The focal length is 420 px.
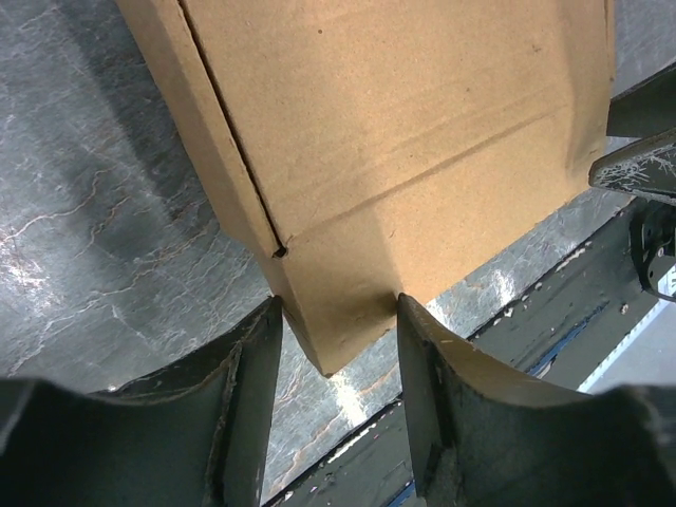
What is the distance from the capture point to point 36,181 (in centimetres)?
12.9

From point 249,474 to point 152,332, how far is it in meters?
0.08

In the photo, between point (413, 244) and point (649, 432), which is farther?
point (413, 244)

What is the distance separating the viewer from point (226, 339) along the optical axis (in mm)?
103

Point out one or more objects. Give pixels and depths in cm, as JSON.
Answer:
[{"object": "paper box", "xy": [401, 127], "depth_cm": 13.1}]

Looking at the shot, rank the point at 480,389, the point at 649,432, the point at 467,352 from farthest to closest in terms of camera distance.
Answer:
the point at 467,352, the point at 480,389, the point at 649,432

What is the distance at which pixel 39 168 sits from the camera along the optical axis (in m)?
0.13

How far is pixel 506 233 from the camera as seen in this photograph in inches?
6.89

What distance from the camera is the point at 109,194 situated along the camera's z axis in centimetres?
14.0

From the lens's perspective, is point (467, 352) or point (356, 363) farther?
point (356, 363)

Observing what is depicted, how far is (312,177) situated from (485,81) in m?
0.08

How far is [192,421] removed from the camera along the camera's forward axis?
0.06m

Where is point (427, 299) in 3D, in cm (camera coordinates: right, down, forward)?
(3.2, 1.7, 15.8)

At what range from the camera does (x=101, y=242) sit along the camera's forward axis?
142mm

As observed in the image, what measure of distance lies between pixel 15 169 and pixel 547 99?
0.19m

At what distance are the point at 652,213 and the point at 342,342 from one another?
31.4cm

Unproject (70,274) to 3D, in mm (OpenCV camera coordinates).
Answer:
(-93, 7, 139)

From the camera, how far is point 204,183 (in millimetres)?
149
